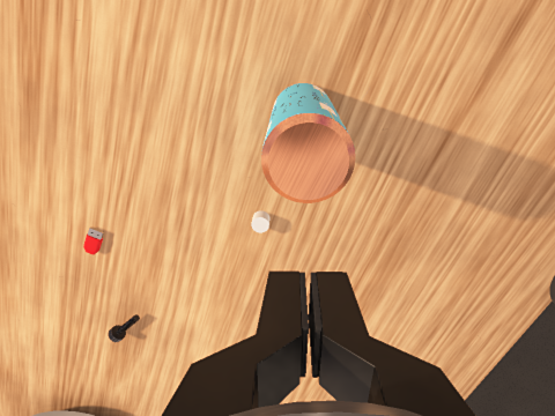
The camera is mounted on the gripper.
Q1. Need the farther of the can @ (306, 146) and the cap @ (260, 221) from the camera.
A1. The cap

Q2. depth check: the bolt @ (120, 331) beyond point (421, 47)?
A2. Yes

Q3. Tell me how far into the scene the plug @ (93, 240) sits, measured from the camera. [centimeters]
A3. 37.4 cm

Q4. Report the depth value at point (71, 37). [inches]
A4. 11.7 in

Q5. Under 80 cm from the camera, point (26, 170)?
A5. Yes

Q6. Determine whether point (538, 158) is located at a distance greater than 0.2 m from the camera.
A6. Yes

